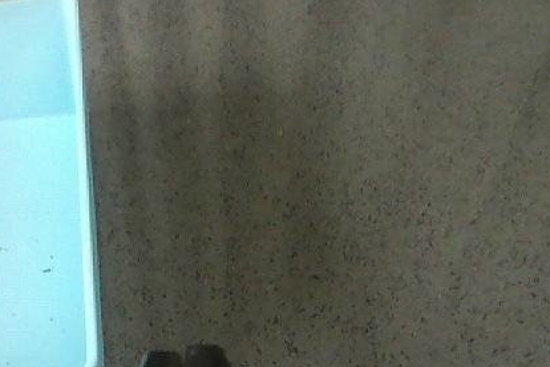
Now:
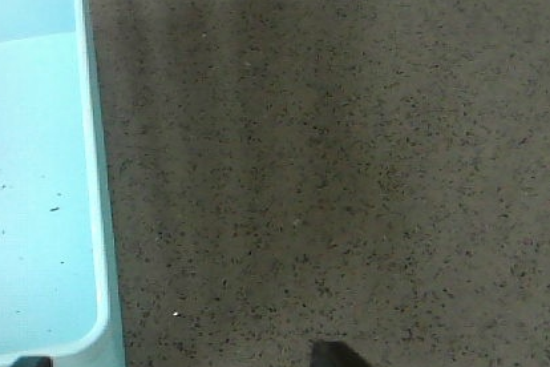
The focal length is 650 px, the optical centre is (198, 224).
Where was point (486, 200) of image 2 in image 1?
[439, 272]
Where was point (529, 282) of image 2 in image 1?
[477, 347]
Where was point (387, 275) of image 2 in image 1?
[350, 338]
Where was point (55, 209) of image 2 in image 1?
[47, 270]
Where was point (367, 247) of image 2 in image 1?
[332, 312]
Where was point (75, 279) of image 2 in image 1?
[62, 335]
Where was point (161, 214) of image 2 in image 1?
[145, 278]
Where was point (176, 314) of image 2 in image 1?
out of view
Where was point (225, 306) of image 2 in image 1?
hidden
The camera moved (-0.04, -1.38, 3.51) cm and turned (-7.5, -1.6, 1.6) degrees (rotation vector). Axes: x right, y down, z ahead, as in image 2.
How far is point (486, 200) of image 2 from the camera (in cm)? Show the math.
Same point in image 1: (439, 272)
Lens distortion: small
With the camera's turn undone = (439, 272) rotated by (7.5, 1.6, -1.6) degrees = (460, 180)
Shift in x = 460 - 486 = -26 px
Pixels from centre = 460 - 198 = 262 px
Depth = (focal length * move right - pixels from centre * move ahead) / shift = (650 * (-0.04) - 262 * 3.51) / (-26) = (-26 - 919.62) / (-26) = -945.62 / (-26) = 36.4 cm
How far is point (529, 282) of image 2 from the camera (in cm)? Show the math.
Same point in image 1: (477, 347)
Lens distortion: small
With the camera's turn undone = (477, 347) rotated by (7.5, 1.6, -1.6) degrees = (496, 253)
Shift in x = 496 - 529 = -33 px
Pixels from centre = 496 - 198 = 298 px
Depth = (focal length * move right - pixels from centre * move ahead) / shift = (650 * (-0.04) - 298 * 3.51) / (-33) = (-26 - 1045.98) / (-33) = -1071.98 / (-33) = 32.5 cm
